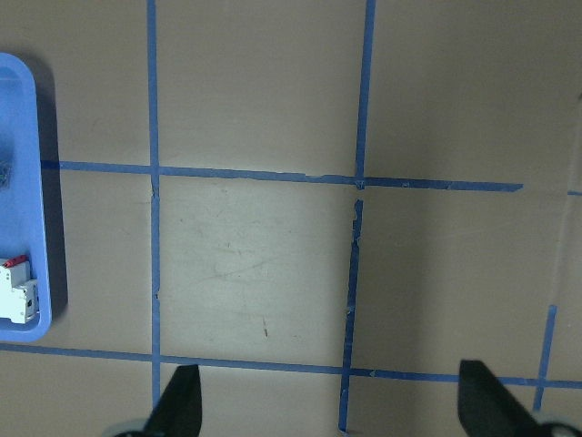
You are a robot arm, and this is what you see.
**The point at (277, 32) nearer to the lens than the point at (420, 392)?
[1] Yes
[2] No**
1

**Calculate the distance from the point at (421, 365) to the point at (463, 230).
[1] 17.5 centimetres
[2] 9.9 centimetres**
1

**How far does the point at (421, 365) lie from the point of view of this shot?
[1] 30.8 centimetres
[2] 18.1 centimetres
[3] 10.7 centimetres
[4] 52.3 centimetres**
4

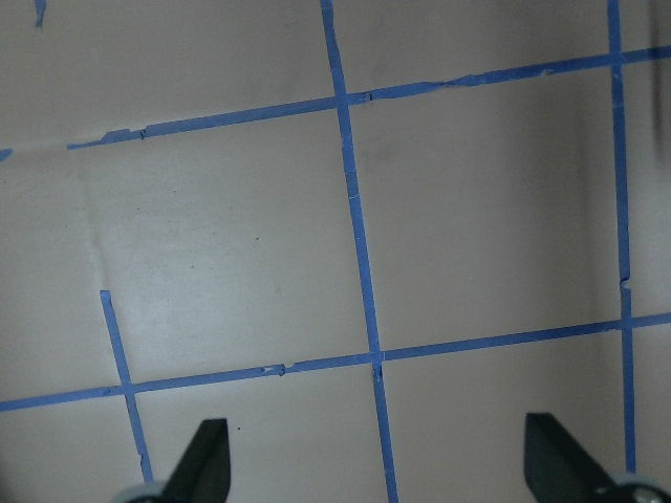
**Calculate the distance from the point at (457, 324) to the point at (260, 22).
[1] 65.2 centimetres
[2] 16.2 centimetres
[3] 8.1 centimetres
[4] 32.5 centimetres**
4

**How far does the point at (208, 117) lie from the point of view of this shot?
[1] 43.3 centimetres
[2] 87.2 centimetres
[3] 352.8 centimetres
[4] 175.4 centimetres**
1

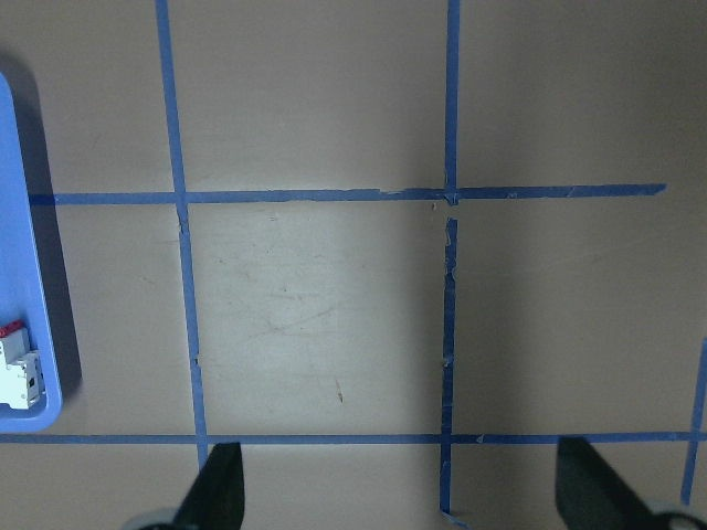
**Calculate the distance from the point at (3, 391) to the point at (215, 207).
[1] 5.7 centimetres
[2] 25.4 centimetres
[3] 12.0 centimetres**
2

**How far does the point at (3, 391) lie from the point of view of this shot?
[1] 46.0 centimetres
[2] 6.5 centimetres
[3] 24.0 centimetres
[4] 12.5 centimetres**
1

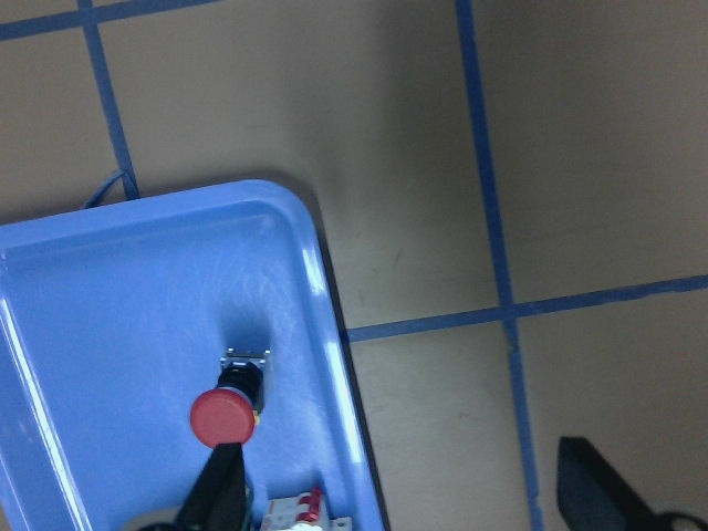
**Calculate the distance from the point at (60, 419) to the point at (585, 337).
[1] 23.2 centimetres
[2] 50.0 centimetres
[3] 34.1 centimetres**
3

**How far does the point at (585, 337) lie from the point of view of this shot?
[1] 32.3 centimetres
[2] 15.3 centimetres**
1

